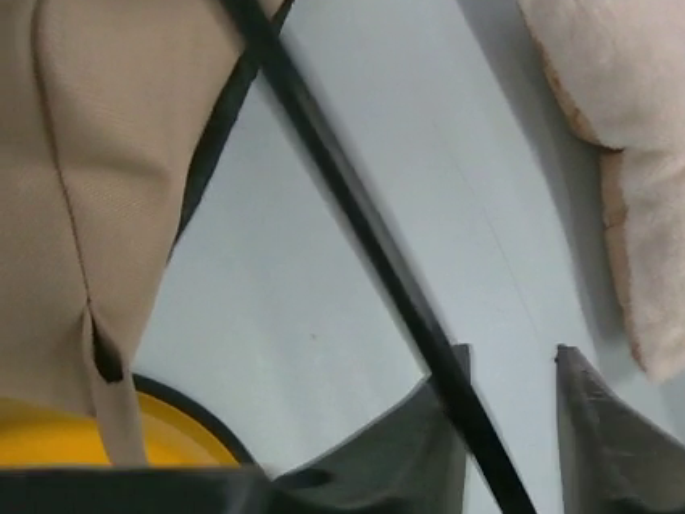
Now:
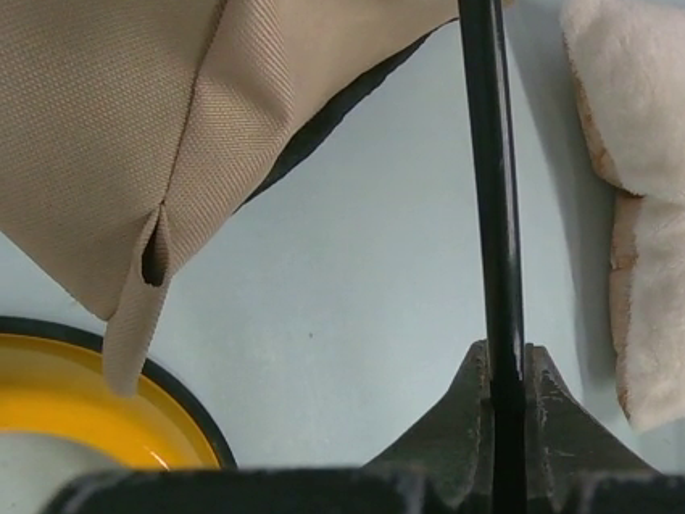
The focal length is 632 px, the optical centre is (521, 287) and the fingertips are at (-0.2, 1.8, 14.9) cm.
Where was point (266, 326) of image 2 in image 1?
[260, 337]
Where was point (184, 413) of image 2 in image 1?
[196, 423]
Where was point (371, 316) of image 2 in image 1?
[369, 310]
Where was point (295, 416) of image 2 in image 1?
[315, 413]
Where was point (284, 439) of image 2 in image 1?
[303, 436]
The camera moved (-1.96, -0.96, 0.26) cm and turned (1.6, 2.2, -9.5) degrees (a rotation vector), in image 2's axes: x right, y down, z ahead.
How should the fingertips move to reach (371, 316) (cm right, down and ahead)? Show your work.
Match in image 1: (369, 310)
Lens distortion: small
With the camera's turn undone = (369, 310) rotated by (-1.6, -2.2, 9.5) degrees = (340, 300)
Shift in x = 340 - 371 = -31 px
Pixels from centre = 340 - 521 = -181 px
Depth = (focal length * move right - pixels from centre * move ahead) / shift = (632 * (-1.96) - (-181) * 0.26) / (-31) = (-1238.72 - (-47.06)) / (-31) = -1191.66 / (-31) = 38.4 cm
Right of the camera = (x - centre x) * depth / focal length = (371 - 521) * 38.4 / 632 = -9.1 cm
Down from the camera = (y - centre y) * depth / focal length = (316 - 287) * 38.4 / 632 = 1.8 cm
Offset = (right, down, depth) - fingertips = (-9.1, 1.8, 38.4) - (-0.2, 1.8, 14.9) = (-8.9, 0.0, 23.5) cm
Between the fingers? no
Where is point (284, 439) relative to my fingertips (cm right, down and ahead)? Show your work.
Match in image 1: (303, 436)
Lens distortion: small
With the camera's turn undone = (303, 436) rotated by (-1.6, -2.2, 9.5) degrees = (250, 416)
Shift in x = 250 - 284 = -34 px
Pixels from centre = 250 - 521 = -271 px
Depth = (focal length * move right - pixels from centre * move ahead) / shift = (632 * (-1.96) - (-271) * 0.26) / (-34) = (-1238.72 - (-70.46)) / (-34) = -1168.26 / (-34) = 34.4 cm
Right of the camera = (x - centre x) * depth / focal length = (284 - 521) * 34.4 / 632 = -12.9 cm
Down from the camera = (y - centre y) * depth / focal length = (439 - 287) * 34.4 / 632 = 8.3 cm
Offset = (right, down, depth) - fingertips = (-12.9, 8.3, 34.4) - (-0.2, 1.8, 14.9) = (-12.7, 6.5, 19.5) cm
Between the fingers? no
